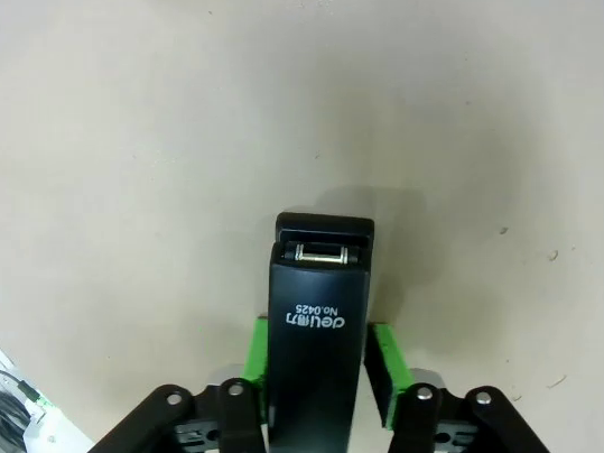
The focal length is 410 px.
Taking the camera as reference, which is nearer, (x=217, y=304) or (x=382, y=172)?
(x=382, y=172)

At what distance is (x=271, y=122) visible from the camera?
0.398 feet

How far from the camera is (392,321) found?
5.79 inches

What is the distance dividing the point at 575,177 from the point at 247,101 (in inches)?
4.31

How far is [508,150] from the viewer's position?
114mm

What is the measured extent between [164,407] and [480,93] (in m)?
0.12

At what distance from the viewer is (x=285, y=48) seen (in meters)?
0.11

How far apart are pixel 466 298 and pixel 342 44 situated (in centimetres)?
9.6

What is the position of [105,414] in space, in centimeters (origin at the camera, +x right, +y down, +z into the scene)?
(-11.5, 11.1, 20.5)

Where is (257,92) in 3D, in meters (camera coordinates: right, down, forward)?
(-0.013, -0.040, 0.118)

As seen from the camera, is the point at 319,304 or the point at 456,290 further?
the point at 456,290

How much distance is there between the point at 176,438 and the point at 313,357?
45 mm

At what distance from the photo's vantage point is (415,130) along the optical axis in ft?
0.38

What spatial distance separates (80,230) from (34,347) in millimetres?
95

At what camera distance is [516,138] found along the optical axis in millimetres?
112

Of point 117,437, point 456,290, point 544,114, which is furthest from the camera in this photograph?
point 456,290

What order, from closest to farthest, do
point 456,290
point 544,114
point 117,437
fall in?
point 117,437 < point 544,114 < point 456,290

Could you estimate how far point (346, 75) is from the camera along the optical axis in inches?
4.42

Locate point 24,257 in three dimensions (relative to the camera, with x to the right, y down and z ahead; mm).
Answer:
(-130, 15, 161)

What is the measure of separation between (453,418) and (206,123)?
11.3cm

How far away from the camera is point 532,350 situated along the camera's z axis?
0.14 m

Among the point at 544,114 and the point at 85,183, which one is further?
the point at 85,183

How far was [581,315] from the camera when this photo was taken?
135 mm
